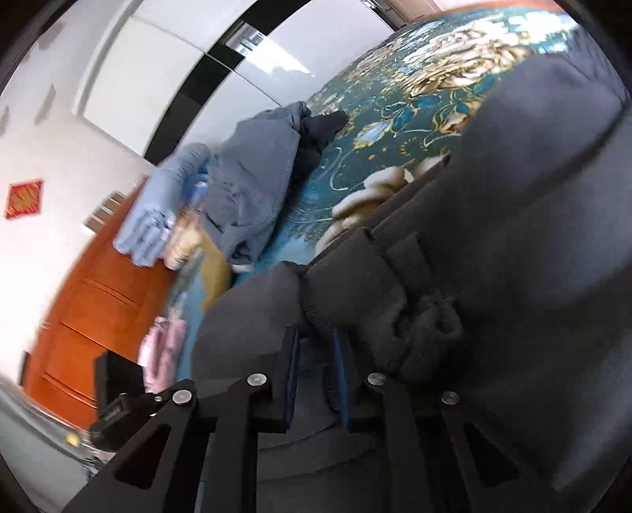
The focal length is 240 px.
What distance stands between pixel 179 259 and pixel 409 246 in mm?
1290

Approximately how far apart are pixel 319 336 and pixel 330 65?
71.71 inches

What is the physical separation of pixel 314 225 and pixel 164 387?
45.5 centimetres

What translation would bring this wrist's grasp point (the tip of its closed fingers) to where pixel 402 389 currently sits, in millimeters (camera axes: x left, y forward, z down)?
(-27, -61, 2)

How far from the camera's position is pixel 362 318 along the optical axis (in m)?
0.111

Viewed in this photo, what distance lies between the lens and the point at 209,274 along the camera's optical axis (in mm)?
429

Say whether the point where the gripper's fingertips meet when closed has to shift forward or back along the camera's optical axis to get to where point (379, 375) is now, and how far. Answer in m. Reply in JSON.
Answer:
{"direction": "back", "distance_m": 0.053}

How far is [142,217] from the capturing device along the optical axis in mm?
874

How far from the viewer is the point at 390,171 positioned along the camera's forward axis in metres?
0.213

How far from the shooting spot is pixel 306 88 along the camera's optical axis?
134.8 cm

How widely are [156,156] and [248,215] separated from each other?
2.013 meters

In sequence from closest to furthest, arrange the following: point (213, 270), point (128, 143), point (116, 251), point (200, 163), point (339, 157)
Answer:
point (339, 157), point (213, 270), point (116, 251), point (200, 163), point (128, 143)

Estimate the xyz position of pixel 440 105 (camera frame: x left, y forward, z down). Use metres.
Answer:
(-0.143, 0.198, -0.188)

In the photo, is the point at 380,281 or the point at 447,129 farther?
the point at 447,129

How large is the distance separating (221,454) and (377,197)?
0.216 metres

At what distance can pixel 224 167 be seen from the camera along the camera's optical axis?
341mm

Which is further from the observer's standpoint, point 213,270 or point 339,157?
point 213,270

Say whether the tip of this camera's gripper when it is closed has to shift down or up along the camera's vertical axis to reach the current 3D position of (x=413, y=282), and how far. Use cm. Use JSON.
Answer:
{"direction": "up", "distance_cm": 3.1}

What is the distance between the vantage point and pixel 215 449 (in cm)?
4.4

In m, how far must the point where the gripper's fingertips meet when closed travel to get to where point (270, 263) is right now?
0.202

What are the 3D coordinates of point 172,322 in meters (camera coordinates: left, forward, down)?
(0.353, 0.516, 0.130)

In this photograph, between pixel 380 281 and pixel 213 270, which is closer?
pixel 380 281

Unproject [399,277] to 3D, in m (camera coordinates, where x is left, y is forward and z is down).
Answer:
(-0.040, 0.109, 0.003)

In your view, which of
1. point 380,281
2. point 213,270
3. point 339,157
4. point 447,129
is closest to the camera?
point 380,281

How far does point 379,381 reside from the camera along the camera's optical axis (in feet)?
0.240

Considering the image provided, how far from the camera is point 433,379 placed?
0.294 feet

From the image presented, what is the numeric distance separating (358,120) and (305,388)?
0.420 meters
